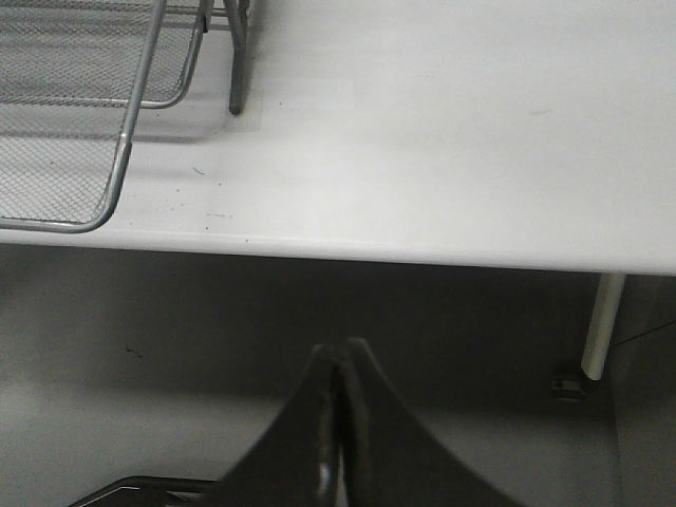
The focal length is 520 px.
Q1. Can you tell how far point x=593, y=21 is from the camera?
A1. 44.1 centimetres

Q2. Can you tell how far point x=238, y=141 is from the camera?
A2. 41.4 centimetres

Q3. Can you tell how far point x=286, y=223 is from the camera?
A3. 38.8 centimetres

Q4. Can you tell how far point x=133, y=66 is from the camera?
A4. 43.4 centimetres

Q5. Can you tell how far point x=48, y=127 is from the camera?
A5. 42.7 centimetres

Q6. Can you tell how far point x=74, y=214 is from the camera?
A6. 39.7 centimetres

